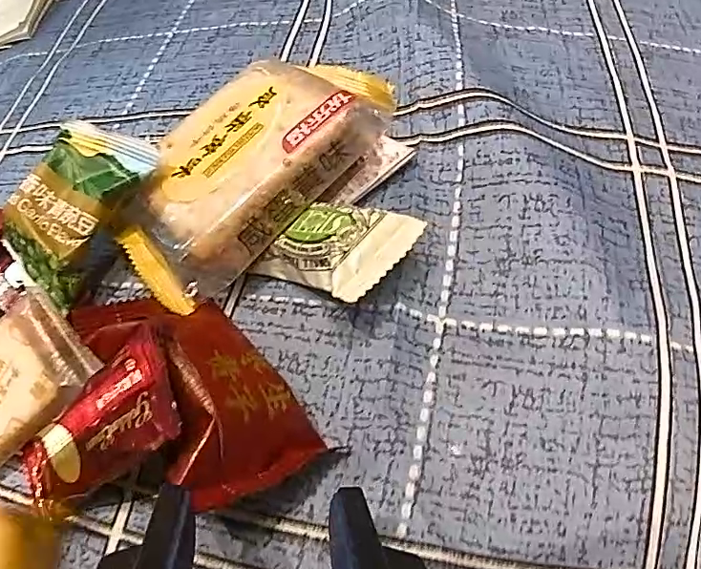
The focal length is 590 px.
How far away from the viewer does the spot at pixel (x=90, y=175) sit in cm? The depth is 18.7 centimetres.
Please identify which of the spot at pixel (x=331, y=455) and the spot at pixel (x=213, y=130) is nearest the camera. The spot at pixel (x=331, y=455), by the look of it.
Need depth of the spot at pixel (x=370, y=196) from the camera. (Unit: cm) 20.5 centimetres from the camera.
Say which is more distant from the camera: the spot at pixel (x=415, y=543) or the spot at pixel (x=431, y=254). The spot at pixel (x=431, y=254) is the more distant one.
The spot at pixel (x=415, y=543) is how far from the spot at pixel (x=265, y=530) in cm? Straight line: 4.1 centimetres.
